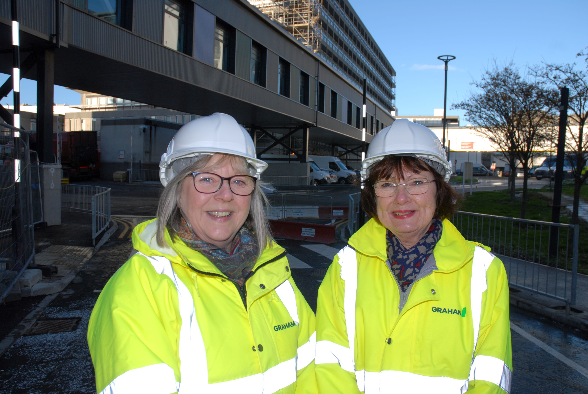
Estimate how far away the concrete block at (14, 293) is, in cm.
562.9
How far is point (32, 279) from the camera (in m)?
6.004
